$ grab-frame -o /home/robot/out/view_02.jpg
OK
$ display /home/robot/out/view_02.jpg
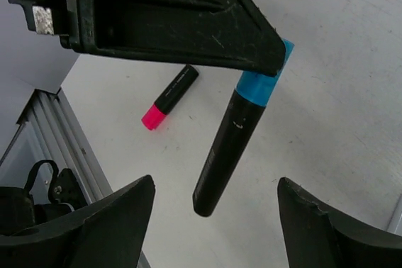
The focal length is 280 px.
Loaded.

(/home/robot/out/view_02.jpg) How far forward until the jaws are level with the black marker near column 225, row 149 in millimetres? 9 mm
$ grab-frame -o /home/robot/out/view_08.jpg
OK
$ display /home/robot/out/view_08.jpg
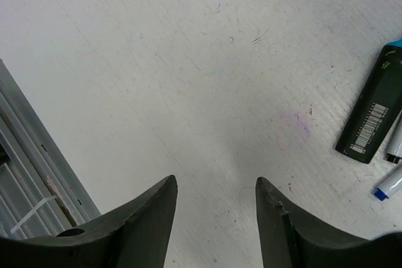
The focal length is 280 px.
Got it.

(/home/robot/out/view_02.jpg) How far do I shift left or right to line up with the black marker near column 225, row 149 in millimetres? 6 mm right
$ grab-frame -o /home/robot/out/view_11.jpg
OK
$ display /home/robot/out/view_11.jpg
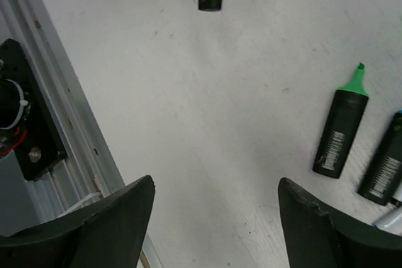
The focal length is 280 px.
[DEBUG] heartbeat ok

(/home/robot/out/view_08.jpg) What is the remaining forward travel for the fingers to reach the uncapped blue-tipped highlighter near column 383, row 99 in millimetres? 55 mm
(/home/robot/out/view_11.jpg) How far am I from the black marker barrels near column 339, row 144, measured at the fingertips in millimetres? 132 mm
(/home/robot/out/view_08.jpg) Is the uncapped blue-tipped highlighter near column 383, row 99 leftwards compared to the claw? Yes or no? no
